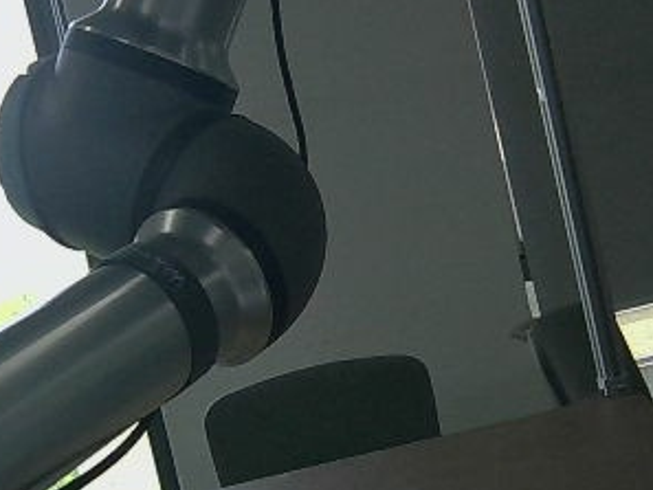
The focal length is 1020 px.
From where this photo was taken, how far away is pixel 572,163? Depth: 4.4 feet.
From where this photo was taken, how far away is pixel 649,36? Depth: 8.5 feet.
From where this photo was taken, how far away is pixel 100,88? Depth: 2.1 feet.
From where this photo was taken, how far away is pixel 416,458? Depth: 4.1 feet.
